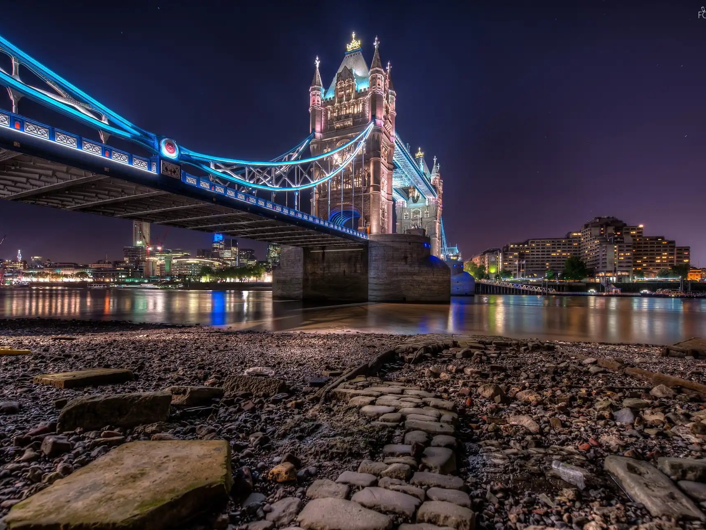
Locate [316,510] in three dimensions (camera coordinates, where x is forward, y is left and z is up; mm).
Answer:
(2131, 225, -1525)

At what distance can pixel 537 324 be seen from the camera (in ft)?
61.6

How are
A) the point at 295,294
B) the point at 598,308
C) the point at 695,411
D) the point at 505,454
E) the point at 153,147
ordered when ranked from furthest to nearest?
the point at 295,294
the point at 598,308
the point at 153,147
the point at 695,411
the point at 505,454

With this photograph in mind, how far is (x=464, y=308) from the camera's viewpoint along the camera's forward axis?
30.9 m

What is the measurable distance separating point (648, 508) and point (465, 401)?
2261 mm

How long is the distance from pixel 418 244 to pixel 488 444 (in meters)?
34.2

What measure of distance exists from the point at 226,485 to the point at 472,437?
2.34m

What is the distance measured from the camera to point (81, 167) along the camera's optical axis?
15.1 meters

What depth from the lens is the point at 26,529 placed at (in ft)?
5.50

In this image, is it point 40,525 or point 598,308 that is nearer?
point 40,525

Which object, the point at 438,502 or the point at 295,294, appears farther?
the point at 295,294

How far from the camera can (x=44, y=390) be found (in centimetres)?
463

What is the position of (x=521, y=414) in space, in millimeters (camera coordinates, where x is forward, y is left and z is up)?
(3947, -1966, -1740)

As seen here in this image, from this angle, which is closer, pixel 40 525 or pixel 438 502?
pixel 40 525

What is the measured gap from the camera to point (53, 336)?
10.7 meters

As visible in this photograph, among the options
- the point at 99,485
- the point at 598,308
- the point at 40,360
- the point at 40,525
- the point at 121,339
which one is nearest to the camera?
the point at 40,525

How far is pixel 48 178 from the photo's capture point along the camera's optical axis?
1732cm

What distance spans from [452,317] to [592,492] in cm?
2053

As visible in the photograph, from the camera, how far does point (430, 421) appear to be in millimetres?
3505

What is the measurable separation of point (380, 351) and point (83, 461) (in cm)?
581

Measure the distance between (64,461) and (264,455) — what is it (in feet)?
4.90

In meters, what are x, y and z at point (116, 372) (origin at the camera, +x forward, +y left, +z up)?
(5.27, 3.57, -1.62)

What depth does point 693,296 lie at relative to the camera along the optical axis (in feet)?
224
